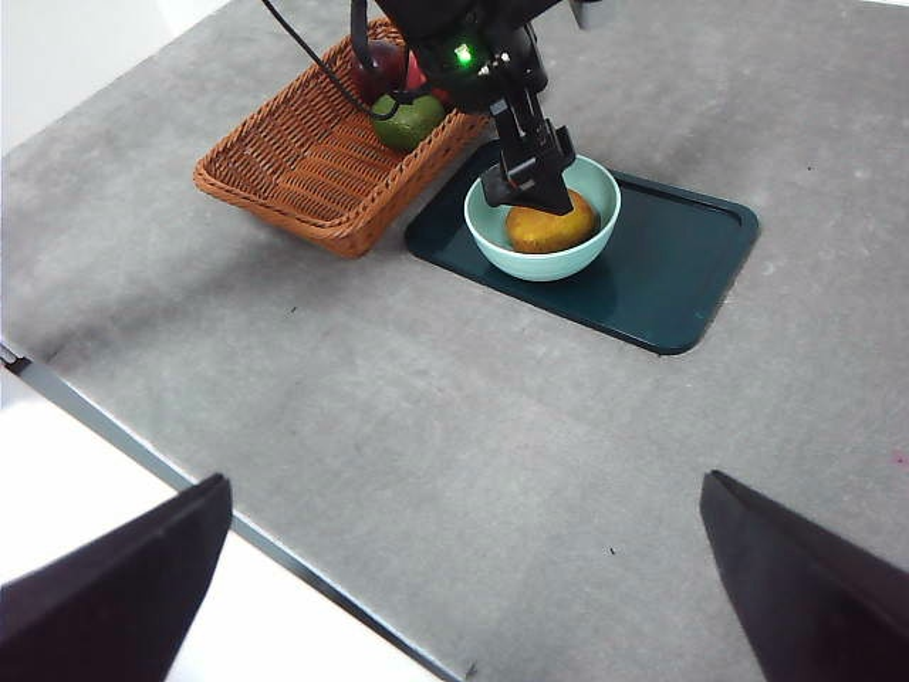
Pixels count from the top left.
distance from fingertips to the mint-teal bowl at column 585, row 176 ... 43.3 cm
